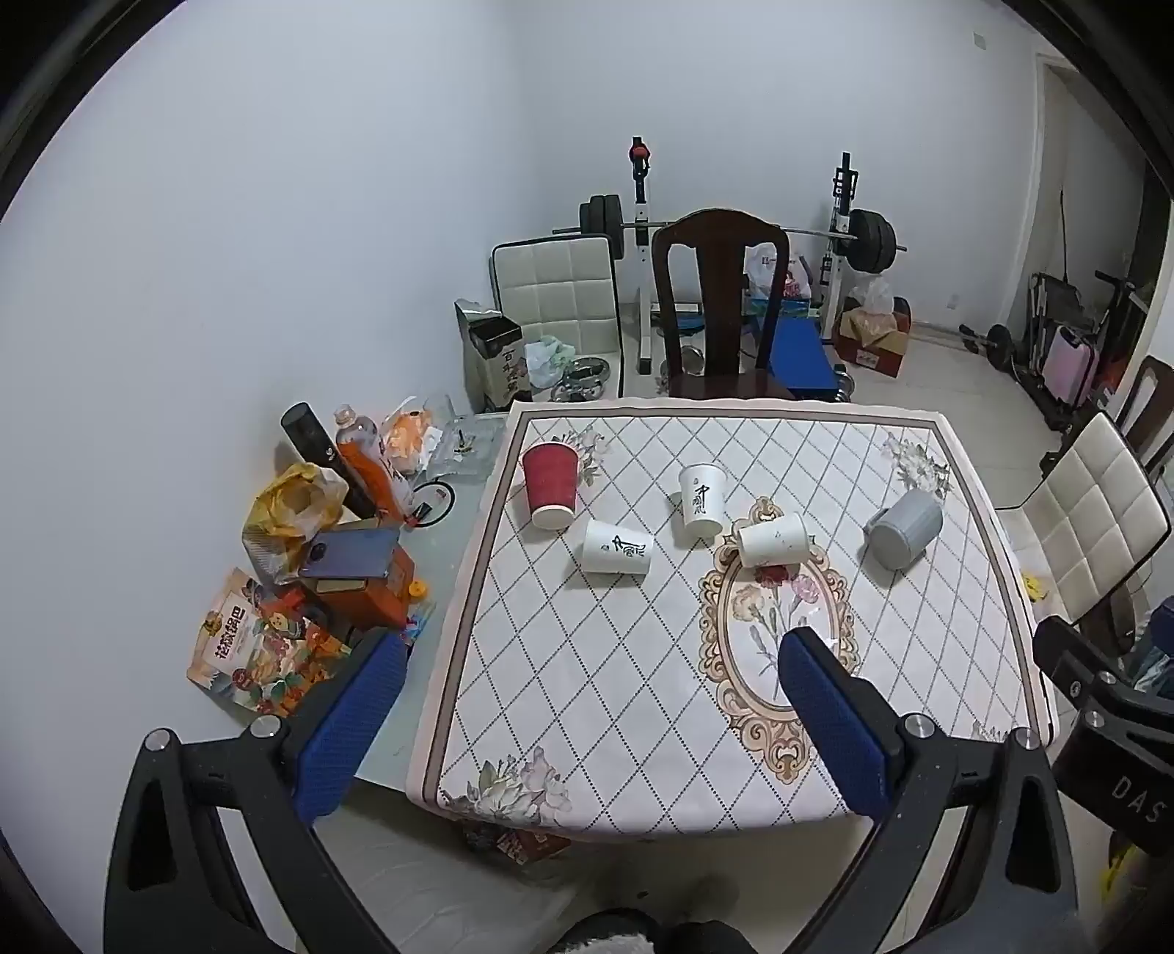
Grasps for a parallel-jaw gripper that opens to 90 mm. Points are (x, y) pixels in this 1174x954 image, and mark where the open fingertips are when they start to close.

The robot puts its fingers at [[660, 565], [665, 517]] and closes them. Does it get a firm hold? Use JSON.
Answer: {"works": false, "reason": "slips"}

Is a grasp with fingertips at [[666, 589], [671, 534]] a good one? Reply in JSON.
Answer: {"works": false, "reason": "misses"}

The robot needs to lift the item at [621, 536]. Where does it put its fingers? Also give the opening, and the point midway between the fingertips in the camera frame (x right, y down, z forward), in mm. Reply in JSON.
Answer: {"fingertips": [[630, 583], [632, 526]], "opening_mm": 89, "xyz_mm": [55, 75, 595]}

